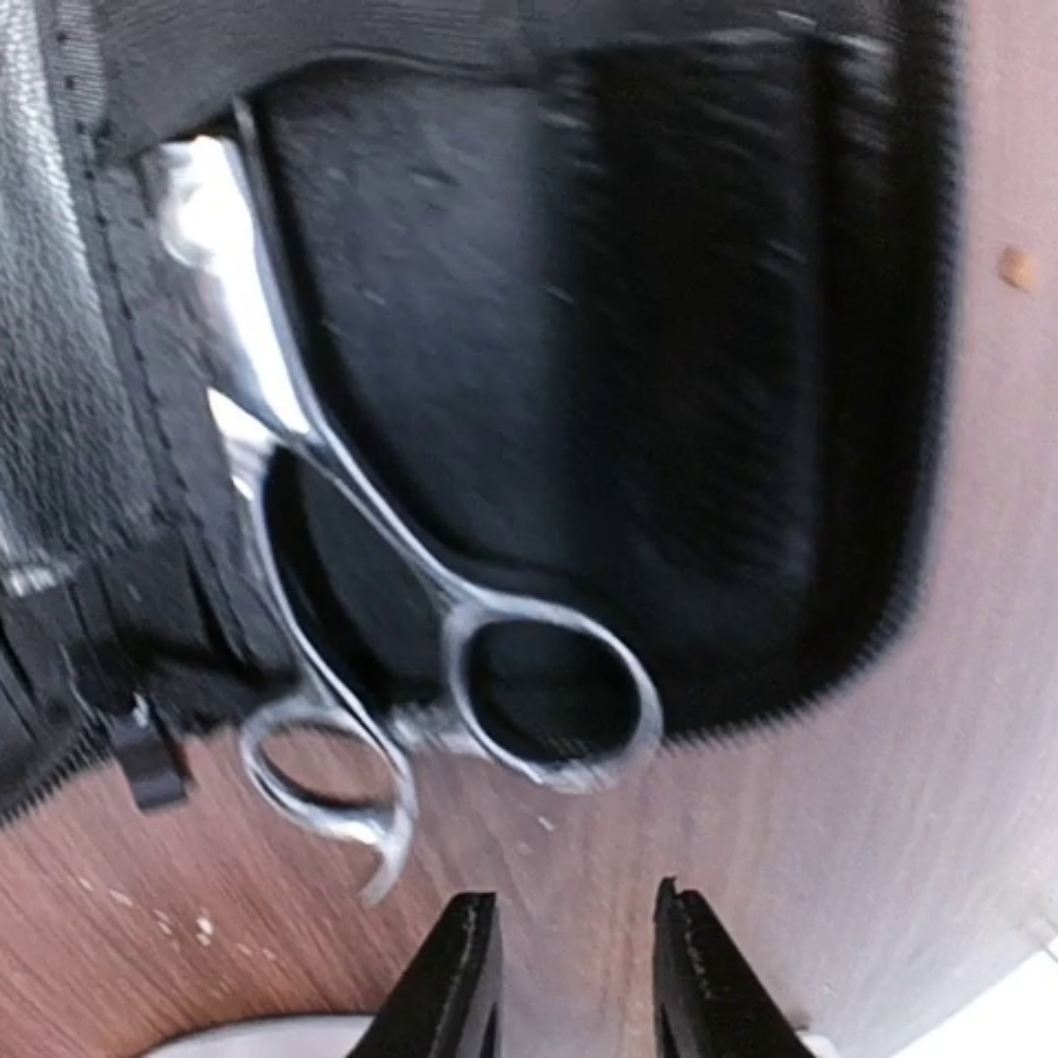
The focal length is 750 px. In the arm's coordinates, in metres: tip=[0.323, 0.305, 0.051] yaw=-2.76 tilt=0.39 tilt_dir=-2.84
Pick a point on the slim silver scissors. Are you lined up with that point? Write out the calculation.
Slim silver scissors: pixel (270, 413)
Spot straight below the gripper: (487, 746)
Offset right in the picture ≈ -0.024 m
Offset up in the picture ≈ 0.067 m
Picture right, in the arm's axes = (cos(yaw), sin(yaw)) = (cos(-2.76), sin(-2.76)) = (-0.928, -0.372)
Picture up, in the arm's axes = (-sin(yaw), cos(yaw)) = (0.372, -0.928)
Move = offset right · picture right + offset up · picture up = -0.024 · (-0.928, -0.372) + 0.067 · (0.372, -0.928) = (0.047, -0.053) m
Goal = tip + move = (0.323, 0.305) + (0.047, -0.053) = (0.370, 0.252) m
Distance to move = √(0.047² + (-0.053)²) = 0.071 m
Lined up (within 0.02 m)? 0.071 ≥ 0.02, so no
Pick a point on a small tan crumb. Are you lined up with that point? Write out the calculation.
Small tan crumb: pixel (1019, 265)
Spot straight below the gripper: (487, 746)
Offset right in the picture ≈ 0.114 m
Offset up in the picture ≈ 0.079 m
Picture right, in the arm's axes = (cos(yaw), sin(yaw)) = (cos(-2.76), sin(-2.76)) = (-0.928, -0.372)
Picture up, in the arm's axes = (-sin(yaw), cos(yaw)) = (0.372, -0.928)
Move = offset right · picture right + offset up · picture up = 0.114 · (-0.928, -0.372) + 0.079 · (0.372, -0.928) = (-0.076, -0.116) m
Goal = tip + move = (0.323, 0.305) + (-0.076, -0.116) = (0.247, 0.189) m
Distance to move = √((-0.076)² + (-0.116)²) = 0.139 m
Lined up (within 0.02 m)? 0.139 ≥ 0.02, so no
